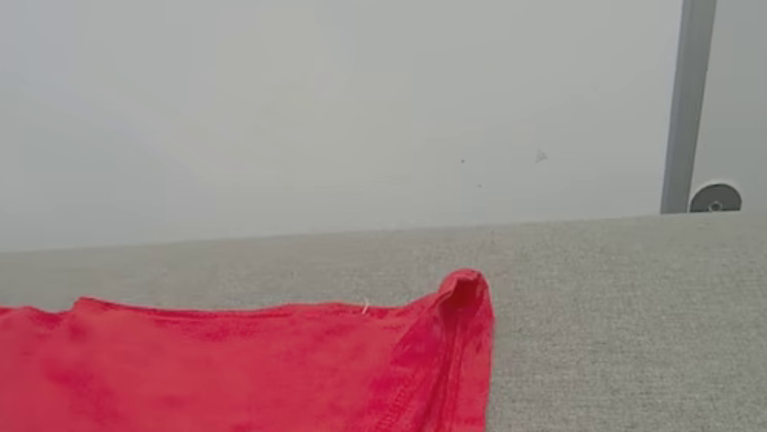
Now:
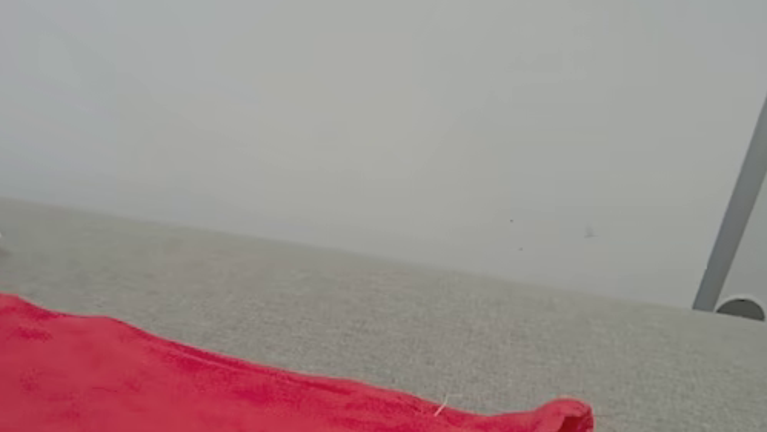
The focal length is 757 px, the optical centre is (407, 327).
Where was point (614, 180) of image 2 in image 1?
[557, 98]
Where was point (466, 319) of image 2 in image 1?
[407, 281]
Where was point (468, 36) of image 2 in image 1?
out of view
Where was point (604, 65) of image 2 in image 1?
out of view
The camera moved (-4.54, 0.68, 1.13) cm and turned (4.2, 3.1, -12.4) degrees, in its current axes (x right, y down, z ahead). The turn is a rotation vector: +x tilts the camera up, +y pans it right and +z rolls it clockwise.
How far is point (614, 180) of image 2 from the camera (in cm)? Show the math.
In image 1: (557, 98)
Lens distortion: small
Corrected for the turn = (557, 98) rotated by (-4.2, -3.1, 12.4) degrees = (551, 191)
Shift in x = 551 - 614 = -63 px
Pixels from centre = 551 - 407 = 144 px
Depth = (focal length * move right - pixels from centre * move ahead) / shift = (757 * (-4.54) - 144 * 1.13) / (-63) = (-3436.78 - 162.72) / (-63) = -3599.5 / (-63) = 57.1 cm
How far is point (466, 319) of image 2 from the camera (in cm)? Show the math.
In image 1: (407, 281)
Lens distortion: small
Corrected for the turn = (407, 281) rotated by (-4.2, -3.1, 12.4) degrees = (370, 333)
Shift in x = 370 - 466 = -96 px
Pixels from centre = 370 - 407 = -37 px
Depth = (focal length * move right - pixels from centre * move ahead) / shift = (757 * (-4.54) - (-37) * 1.13) / (-96) = (-3436.78 - (-41.81)) / (-96) = -3394.97 / (-96) = 35.4 cm
